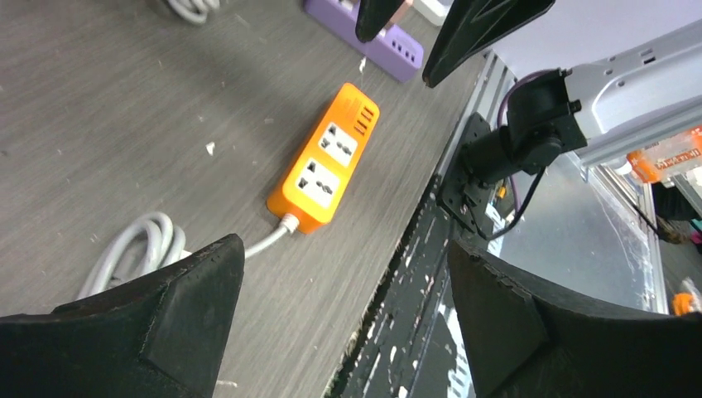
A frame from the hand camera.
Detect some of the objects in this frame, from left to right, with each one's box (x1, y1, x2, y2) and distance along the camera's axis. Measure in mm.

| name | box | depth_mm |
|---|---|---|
| orange power strip | [267, 83, 380, 234] | 296 |
| orange plastic bottle | [627, 125, 702, 183] | 766 |

